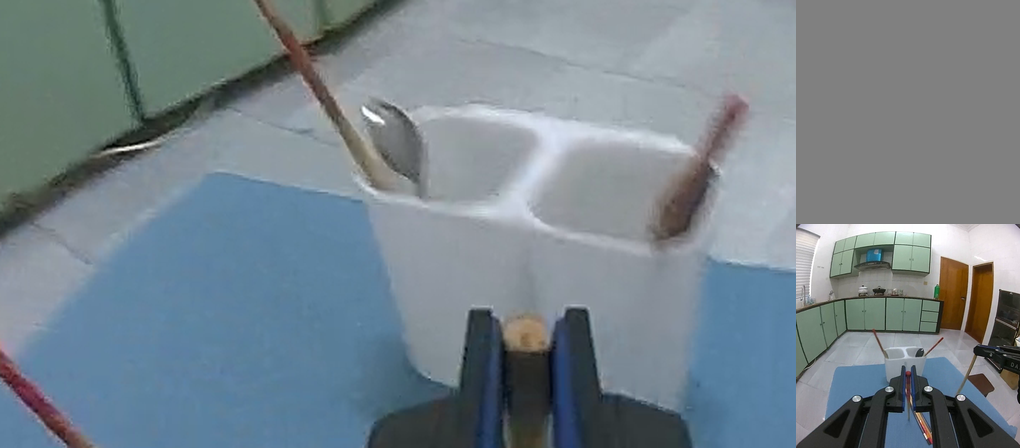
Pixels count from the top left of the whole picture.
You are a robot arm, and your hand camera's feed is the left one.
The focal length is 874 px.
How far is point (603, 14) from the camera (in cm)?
203.8
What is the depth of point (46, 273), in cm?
129.8
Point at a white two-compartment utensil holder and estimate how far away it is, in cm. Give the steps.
Position in the image: (542, 253)
Edge pixels: (373, 234), (704, 270)
Span in the image = √((704 − 373)² + (270 − 234)²) = 333 px
Actual span ≈ 14.2 cm
Depth = focal length × actual span / span in the image = 874 × 14.2 / 333 = 37.3 cm
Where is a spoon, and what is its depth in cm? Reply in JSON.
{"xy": [398, 141], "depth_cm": 39.1}
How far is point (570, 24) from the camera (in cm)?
199.6
